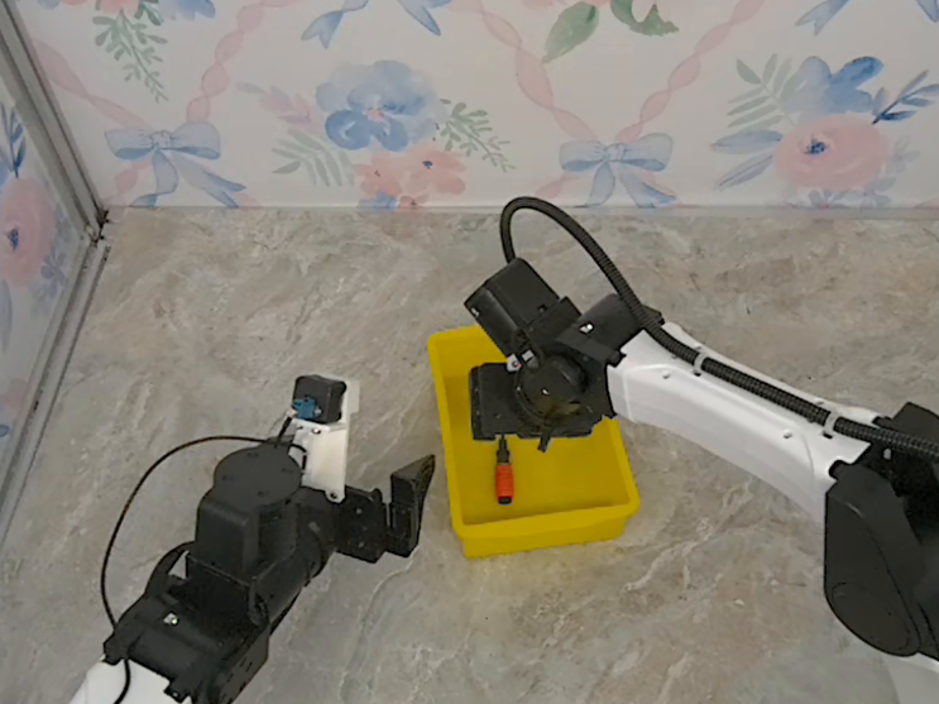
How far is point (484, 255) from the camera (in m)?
1.188
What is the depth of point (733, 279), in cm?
116.3
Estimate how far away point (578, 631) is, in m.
0.890
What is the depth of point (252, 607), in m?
0.608
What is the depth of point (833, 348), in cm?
109.6
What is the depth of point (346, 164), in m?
1.205
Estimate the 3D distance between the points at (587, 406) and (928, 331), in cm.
61.1
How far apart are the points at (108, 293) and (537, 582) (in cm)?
63.1
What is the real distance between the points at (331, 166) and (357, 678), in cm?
62.9
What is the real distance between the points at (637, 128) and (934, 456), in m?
0.691
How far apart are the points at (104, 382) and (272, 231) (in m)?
0.278
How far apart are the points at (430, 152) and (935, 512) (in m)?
0.775
